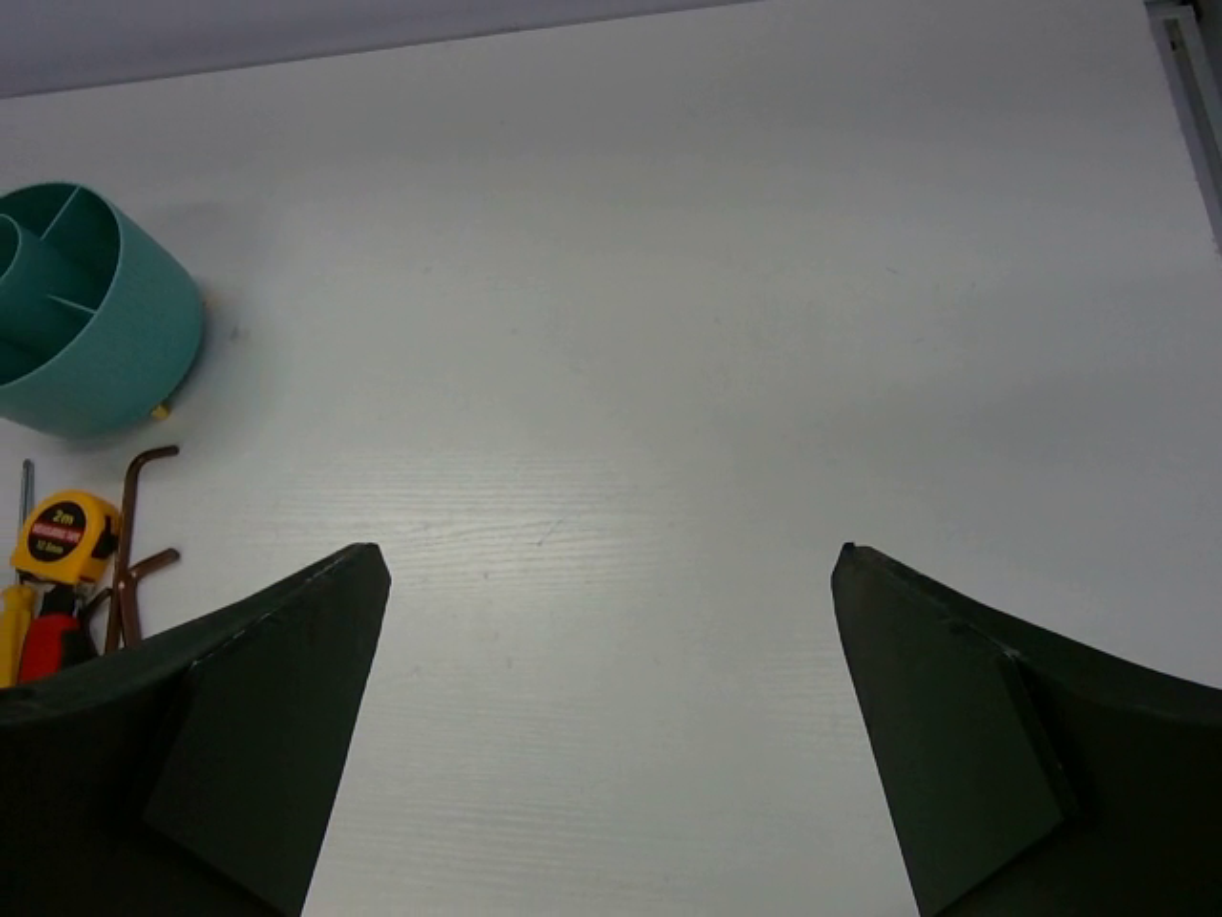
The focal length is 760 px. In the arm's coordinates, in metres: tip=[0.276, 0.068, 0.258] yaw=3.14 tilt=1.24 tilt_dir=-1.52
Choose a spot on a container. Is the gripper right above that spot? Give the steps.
Container: pixel (86, 308)
Going straight down, the gripper lands at: (696, 679)
Gap right in the picture ≈ -0.341 m
Gap up in the picture ≈ 0.207 m
Picture right, in the arm's axes = (cos(yaw), sin(yaw)) = (cos(3.14), sin(3.14)) = (-1.000, 0.002)
Picture up, in the arm's axes = (-sin(yaw), cos(yaw)) = (-0.002, -1.000)
Move = gap right × picture right + gap up × picture up = -0.341 × (-1.000, 0.002) + 0.207 × (-0.002, -1.000) = (0.341, -0.208) m
Target = tip + move = (0.276, 0.068) + (0.341, -0.208) = (0.617, -0.140) m
Length of the move = √(0.341² + (-0.208)²) = 0.399 m
Lined up (within 0.02 m)? 0.399 ≥ 0.02, so no
